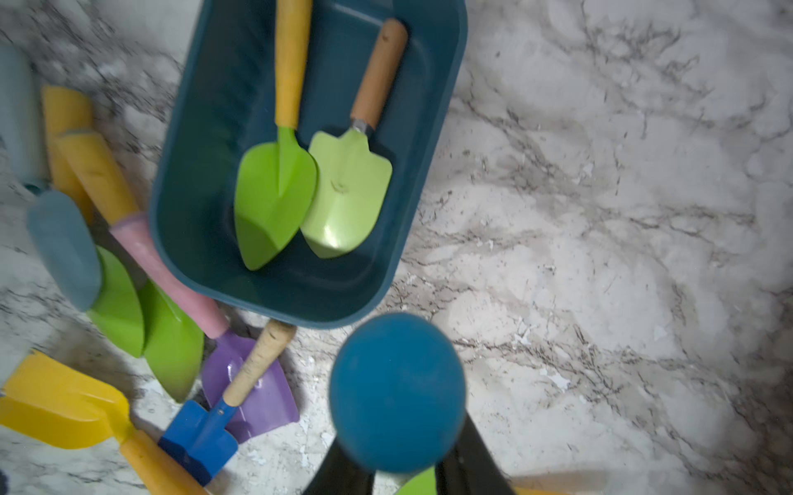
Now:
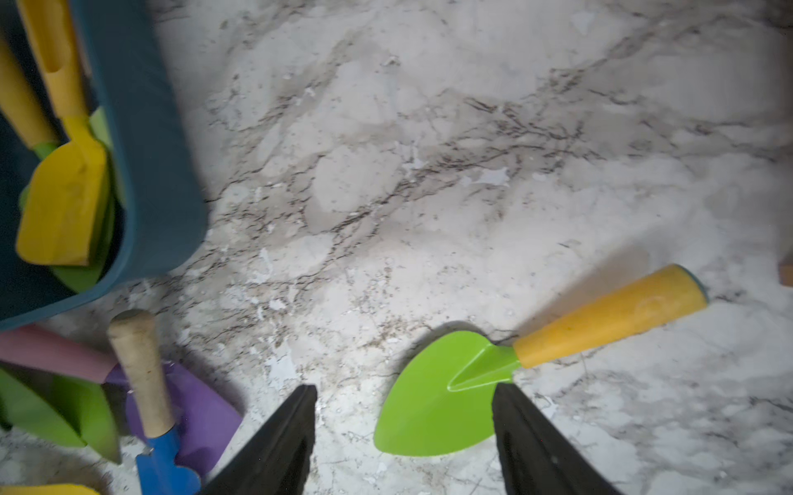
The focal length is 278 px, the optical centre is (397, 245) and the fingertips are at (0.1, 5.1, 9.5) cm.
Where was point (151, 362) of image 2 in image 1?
[274, 359]
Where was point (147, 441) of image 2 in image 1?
[218, 401]
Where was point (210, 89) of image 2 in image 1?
[427, 185]
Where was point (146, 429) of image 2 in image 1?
[225, 394]
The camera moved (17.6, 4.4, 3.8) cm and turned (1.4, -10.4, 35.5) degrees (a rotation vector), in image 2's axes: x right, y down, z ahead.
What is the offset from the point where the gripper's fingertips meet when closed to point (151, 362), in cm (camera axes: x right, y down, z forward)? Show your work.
In image 1: (274, 359)
Lens distortion: small
Corrected for the turn = (274, 359) rotated by (-1.4, 10.4, -35.5) degrees = (413, 397)
Shift in x = 413 - 151 = 262 px
Pixels from centre = 413 - 397 = 16 px
Depth = (focal length * move right - pixels from centre * move ahead) / shift = (278 * 17.6 - 16 * 3.8) / 262 = (4892.8 - 60.8) / 262 = 4832 / 262 = 18.4 cm
Right of the camera ≈ -16.4 cm
Down from the camera ≈ 7.2 cm
From the fingertips = (right, down, depth) - fingertips = (-16.4, 7.2, 18.4) - (0.1, 5.1, 9.5) = (-16.5, 2.1, 8.9) cm
Would the fingertips close on that exact spot? no
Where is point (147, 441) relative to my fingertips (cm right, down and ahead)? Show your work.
In image 1: (218, 401)
Lens distortion: small
Corrected for the turn = (218, 401) rotated by (-1.4, 10.4, -35.5) degrees = (393, 457)
Shift in x = 393 - 147 = 246 px
Pixels from centre = 393 - 397 = -4 px
Depth = (focal length * move right - pixels from centre * move ahead) / shift = (278 * 17.6 - (-4) * 3.8) / 246 = (4892.8 - (-15.2)) / 246 = 4908 / 246 = 20.0 cm
Right of the camera ≈ -18.1 cm
Down from the camera ≈ 13.2 cm
From the fingertips = (right, down, depth) - fingertips = (-18.1, 13.2, 20.0) - (0.1, 5.1, 9.5) = (-18.2, 8.1, 10.5) cm
Would the fingertips close on that exact spot? no
